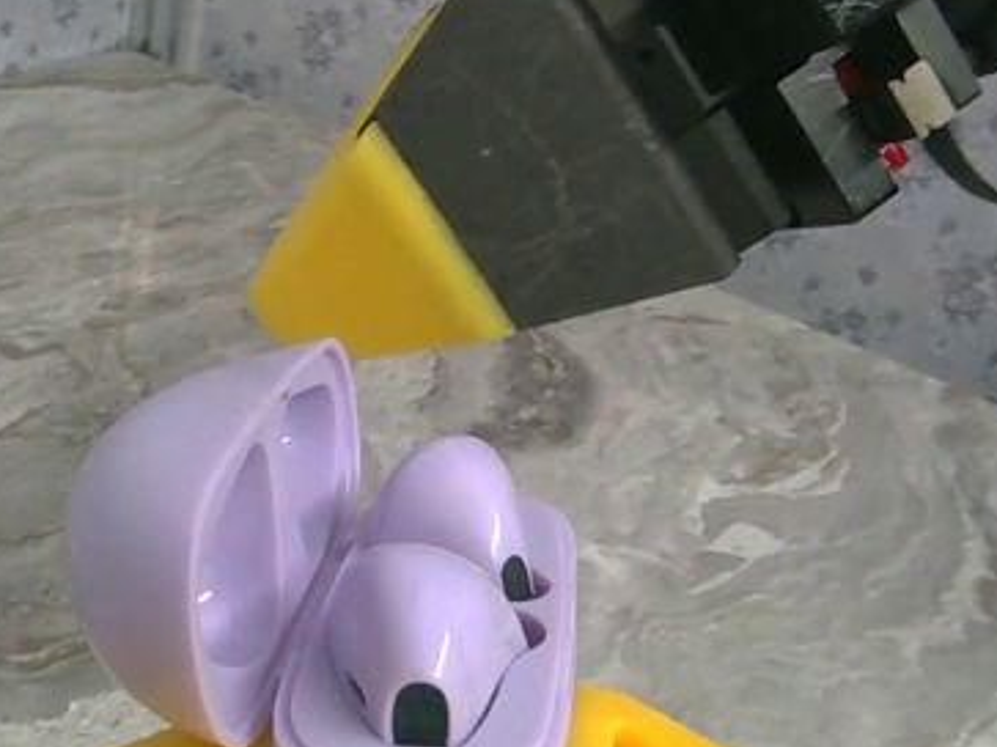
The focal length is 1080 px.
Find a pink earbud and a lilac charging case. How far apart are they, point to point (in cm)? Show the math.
Pink earbud: at (424, 635), depth ≈ 6.9 cm
Lilac charging case: at (163, 558), depth ≈ 6.8 cm
Offset in the image plane ≈ 1.7 cm
Depth offset = 6.9 - 6.8 = 0.1 cm
Total distance = √(offset in the image plane² + depth offset²) = √(1.7² + 0.1²) = 1.7 cm
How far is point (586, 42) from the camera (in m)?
0.15
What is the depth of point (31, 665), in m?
0.31
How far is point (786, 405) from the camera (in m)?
0.53
